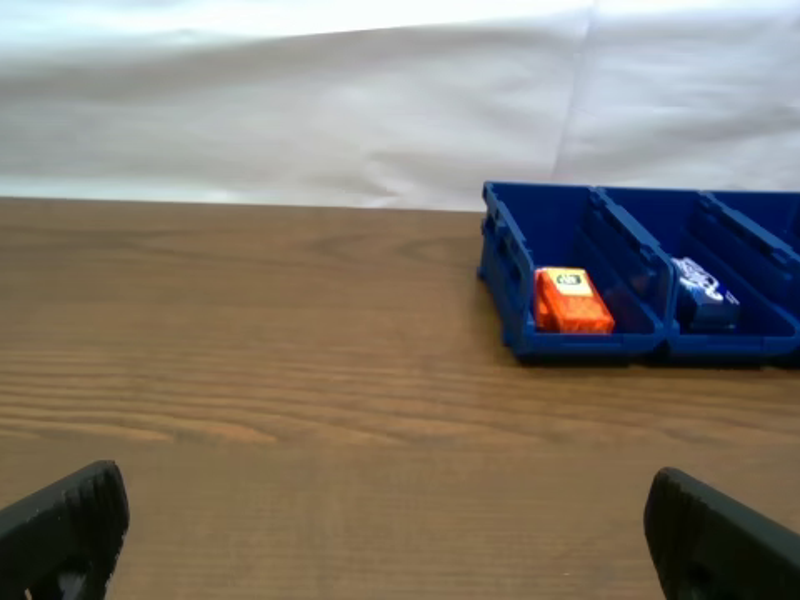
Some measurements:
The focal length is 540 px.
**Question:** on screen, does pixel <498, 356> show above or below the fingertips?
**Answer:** Pixel <498, 356> appears above the fingertips in the photo.

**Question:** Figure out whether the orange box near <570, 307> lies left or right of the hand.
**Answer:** Right, judging by the image.

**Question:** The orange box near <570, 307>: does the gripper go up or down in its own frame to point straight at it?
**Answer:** It's down.

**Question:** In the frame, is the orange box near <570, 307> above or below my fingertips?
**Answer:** The orange box near <570, 307> appears above the fingertips in the frame.

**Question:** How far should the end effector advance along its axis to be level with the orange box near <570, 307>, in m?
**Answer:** The orange box near <570, 307>: 0.270m.

